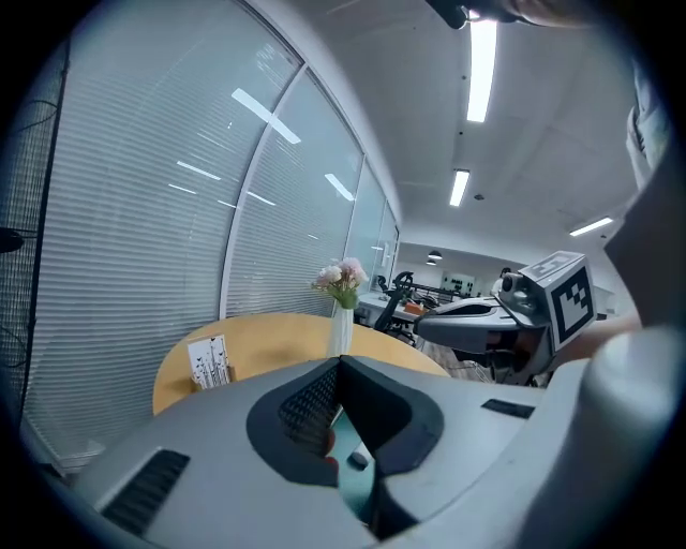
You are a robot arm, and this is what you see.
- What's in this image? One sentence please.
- A fisheye view from a gripper in an office, with a round wooden-looking table holding flowers in a vase, glass partitions with blinds to the left, and a second gripper-like device with a black-and-white marker on the right.
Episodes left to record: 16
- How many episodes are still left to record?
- 16 episodes
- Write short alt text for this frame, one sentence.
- Wide-angle gripper view of an office table beside glass partitions with blinds.
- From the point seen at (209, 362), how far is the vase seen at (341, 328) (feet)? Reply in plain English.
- As the crow flies, the point seen at (209, 362) to the vase seen at (341, 328) is 1.1 feet.
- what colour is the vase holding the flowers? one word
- White
